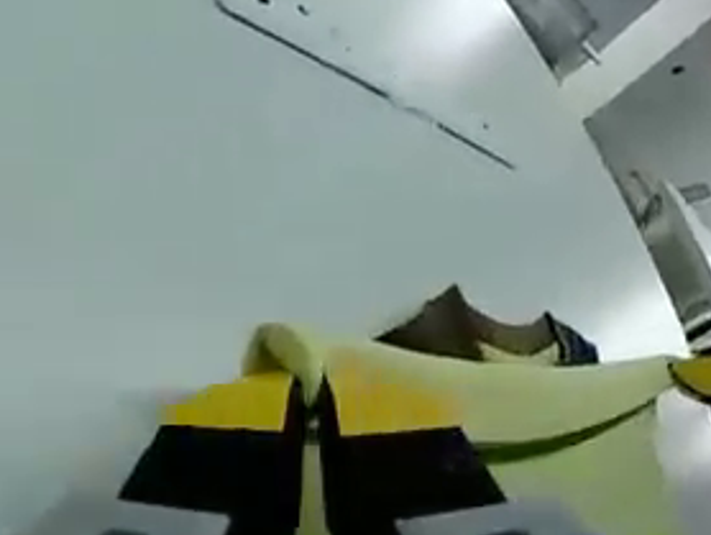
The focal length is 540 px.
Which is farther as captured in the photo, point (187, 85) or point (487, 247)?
point (487, 247)

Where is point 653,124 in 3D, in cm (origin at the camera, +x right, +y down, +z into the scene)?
(274.6, -114.2, 426.0)

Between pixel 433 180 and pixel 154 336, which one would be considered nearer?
pixel 154 336

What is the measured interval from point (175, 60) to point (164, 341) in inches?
4.68

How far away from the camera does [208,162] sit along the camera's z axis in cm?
18.6

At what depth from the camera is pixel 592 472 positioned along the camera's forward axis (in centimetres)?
25.5

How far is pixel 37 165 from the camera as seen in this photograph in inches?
5.23

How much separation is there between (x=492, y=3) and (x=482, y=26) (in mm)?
238

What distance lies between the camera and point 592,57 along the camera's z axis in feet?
10.537

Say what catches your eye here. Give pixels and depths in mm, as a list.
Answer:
- yellow garment (561, 431): 225 mm

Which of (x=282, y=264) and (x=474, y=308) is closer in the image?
(x=282, y=264)

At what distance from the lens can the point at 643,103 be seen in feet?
14.182

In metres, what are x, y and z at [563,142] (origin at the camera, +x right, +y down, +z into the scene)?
(0.268, -0.148, 0.640)

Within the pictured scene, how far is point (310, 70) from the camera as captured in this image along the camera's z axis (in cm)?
27.2

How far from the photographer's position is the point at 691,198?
9.038 feet

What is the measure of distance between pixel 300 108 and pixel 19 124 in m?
0.140

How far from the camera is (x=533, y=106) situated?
1.998 ft

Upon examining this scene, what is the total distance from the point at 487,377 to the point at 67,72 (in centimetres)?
18.5
